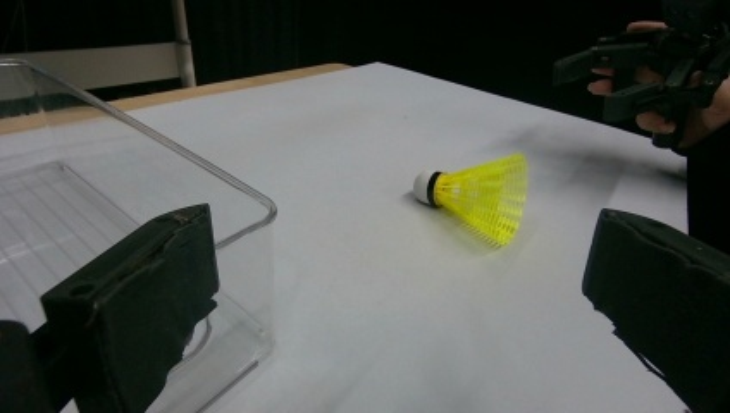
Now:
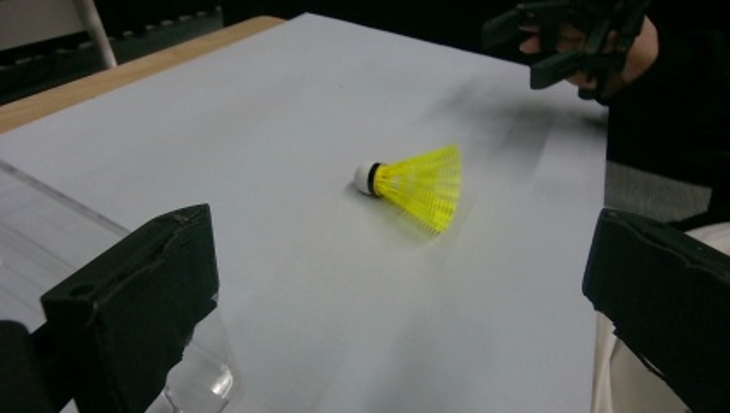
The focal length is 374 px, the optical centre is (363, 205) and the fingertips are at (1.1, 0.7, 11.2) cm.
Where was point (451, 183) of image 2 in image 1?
[515, 201]
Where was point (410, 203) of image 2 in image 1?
[471, 214]
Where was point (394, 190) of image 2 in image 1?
[454, 197]
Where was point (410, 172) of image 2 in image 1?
[472, 182]
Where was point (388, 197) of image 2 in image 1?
[447, 206]
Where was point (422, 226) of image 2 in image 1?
[482, 238]
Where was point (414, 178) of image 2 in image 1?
[476, 188]
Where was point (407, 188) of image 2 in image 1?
[468, 198]
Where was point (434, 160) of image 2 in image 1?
[499, 174]
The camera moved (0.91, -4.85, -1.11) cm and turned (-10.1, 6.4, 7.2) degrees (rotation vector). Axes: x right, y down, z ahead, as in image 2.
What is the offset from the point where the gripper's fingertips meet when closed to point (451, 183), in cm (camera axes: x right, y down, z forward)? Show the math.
In image 1: (515, 201)
Lens distortion: small
Without the rotation = (515, 201) rotated by (10.1, -6.4, -7.2) degrees = (465, 119)
Disparity in y = 119 − 183 = -64 px
Pixels from centre = 119 − 205 = -86 px
Depth = (focal length × move down − pixels from centre × move ahead) ÷ disparity = (374 × (-4.85) − (-86) × (-1.11)) ÷ (-64) = (-1813.9 − 95.46) ÷ (-64) = -1909.36 ÷ (-64) = 29.8 cm
Right of the camera = (x − centre x) × depth ÷ focal length = (451 − 363) × 29.8 ÷ 374 = 7.0 cm
Down from the camera = (y − centre y) × depth ÷ focal length = (183 − 205) × 29.8 ÷ 374 = -1.8 cm
From the fingertips = (right, down, depth) − fingertips = (7.0, -1.8, 29.8) − (1.1, 0.7, 11.2) = (5.9, -2.5, 18.6) cm
Would the fingertips close on that exact spot? no
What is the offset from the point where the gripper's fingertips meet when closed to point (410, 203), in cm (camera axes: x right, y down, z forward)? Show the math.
In image 1: (471, 214)
Lens distortion: small
Without the rotation = (471, 214) rotated by (10.1, -6.4, -7.2) degrees = (424, 137)
Disparity in y = 137 − 203 = -66 px
Pixels from centre = 137 − 205 = -68 px
Depth = (focal length × move down − pixels from centre × move ahead) ÷ disparity = (374 × (-4.85) − (-68) × (-1.11)) ÷ (-66) = (-1813.9 − 75.48) ÷ (-66) = -1889.38 ÷ (-66) = 28.6 cm
Right of the camera = (x − centre x) × depth ÷ focal length = (410 − 363) × 28.6 ÷ 374 = 3.6 cm
Down from the camera = (y − centre y) × depth ÷ focal length = (203 − 205) × 28.6 ÷ 374 = -0.2 cm
From the fingertips = (right, down, depth) − fingertips = (3.6, -0.2, 28.6) − (1.1, 0.7, 11.2) = (2.5, -0.9, 17.4) cm
Would the fingertips close on that exact spot? no
